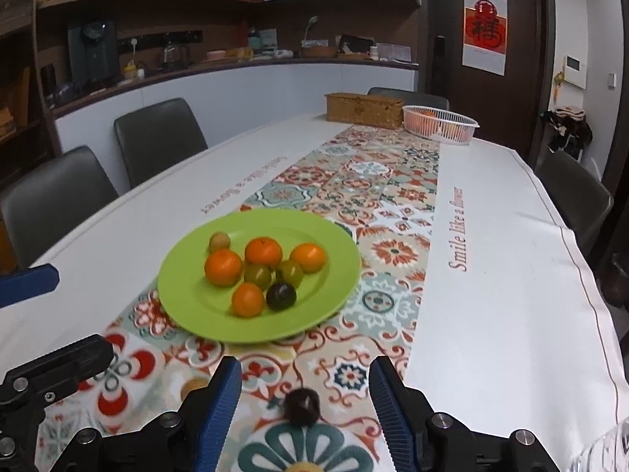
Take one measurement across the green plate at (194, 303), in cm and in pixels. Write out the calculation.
True size ≈ 21.4 cm
Edge pixels: (159, 292), (360, 258)
Size in the image = sqrt((360 - 159)^2 + (292 - 258)^2) = 204 px
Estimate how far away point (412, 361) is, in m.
0.241
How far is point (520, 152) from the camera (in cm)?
170.7
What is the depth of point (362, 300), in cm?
29.5
